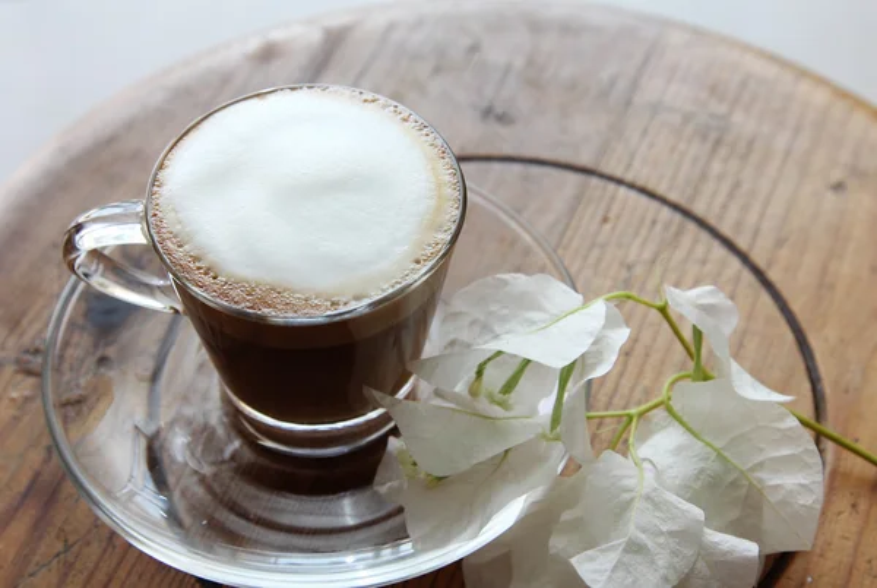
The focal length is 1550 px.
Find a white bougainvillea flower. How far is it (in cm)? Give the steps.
Location: (505, 369)
Opposite edges: (408, 448), (601, 302)
Apparent size = sqrt((601 - 408)^2 + (448 - 302)^2) = 242 px
Real size ≈ 6.0 cm
Distance from the camera = focal length * real size / apparent size = 1550 * 6.0 / 242 = 38.4 cm
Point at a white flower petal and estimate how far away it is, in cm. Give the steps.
Location: (738, 465)
Opposite edges: (659, 413), (816, 525)
Apparent size = sqrt((816 - 659)^2 + (525 - 413)^2) = 193 px
Real size ≈ 4.7 cm
Distance from the camera = focal length * real size / apparent size = 1550 * 4.7 / 193 = 37.7 cm
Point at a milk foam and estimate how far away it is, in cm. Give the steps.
Location: (306, 199)
Opposite edges: (151, 220), (458, 185)
Apparent size = sqrt((458 - 151)^2 + (220 - 185)^2) = 309 px
Real size ≈ 7.7 cm
Distance from the camera = focal length * real size / apparent size = 1550 * 7.7 / 309 = 38.6 cm
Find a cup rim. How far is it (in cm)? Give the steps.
Location: (293, 318)
Opposite edges: (143, 221), (459, 233)
Apparent size = sqrt((459 - 143)^2 + (233 - 221)^2) = 316 px
Real size ≈ 7.7 cm
Distance from the camera = focal length * real size / apparent size = 1550 * 7.7 / 316 = 37.8 cm
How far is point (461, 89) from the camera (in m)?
0.50
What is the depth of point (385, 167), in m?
0.40
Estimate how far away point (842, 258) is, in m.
0.46
